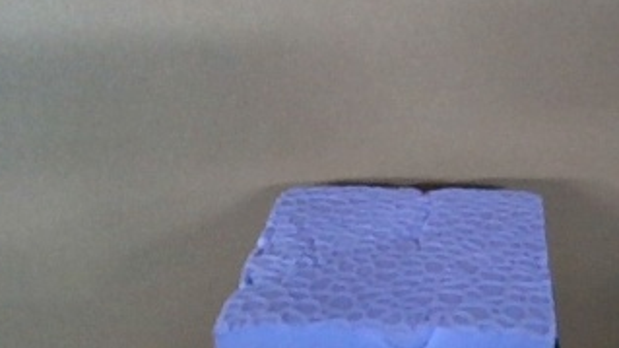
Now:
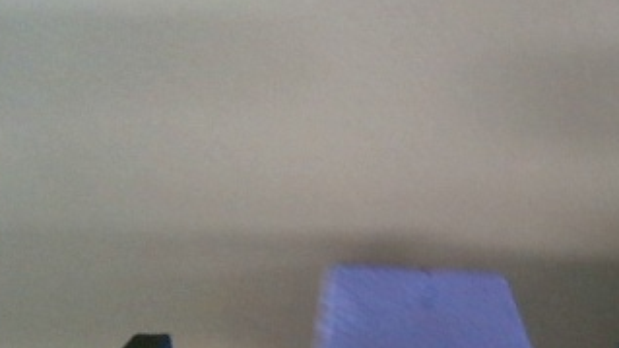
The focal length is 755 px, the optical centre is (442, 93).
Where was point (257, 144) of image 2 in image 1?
[219, 134]
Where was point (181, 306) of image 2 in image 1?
out of view
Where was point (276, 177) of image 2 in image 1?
[251, 174]
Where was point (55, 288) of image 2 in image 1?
out of view
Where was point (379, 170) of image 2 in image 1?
[384, 147]
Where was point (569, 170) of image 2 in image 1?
out of view
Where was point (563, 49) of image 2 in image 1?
out of view
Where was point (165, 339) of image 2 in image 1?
on the gripper
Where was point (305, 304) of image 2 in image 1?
hidden
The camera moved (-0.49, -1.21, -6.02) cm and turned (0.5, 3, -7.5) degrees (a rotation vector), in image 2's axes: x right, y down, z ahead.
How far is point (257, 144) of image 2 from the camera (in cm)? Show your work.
Same point in image 1: (219, 134)
Lens distortion: small
Corrected for the turn = (219, 134) rotated by (-0.5, -3, 7.5) degrees = (171, 109)
Disparity in x = 171 - 257 = -86 px
Pixels from centre = 171 - 442 = -271 px
Depth = (focal length * move right - pixels from centre * move ahead) / disparity = (755 * (-0.49) - (-271) * (-6.02)) / (-86) = (-369.95 - 1631.42) / (-86) = -2001.37 / (-86) = 23.3 cm
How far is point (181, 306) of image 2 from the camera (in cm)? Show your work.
Same point in image 1: out of view, so can't triangulate
Depth by eye ~ 24.3 cm
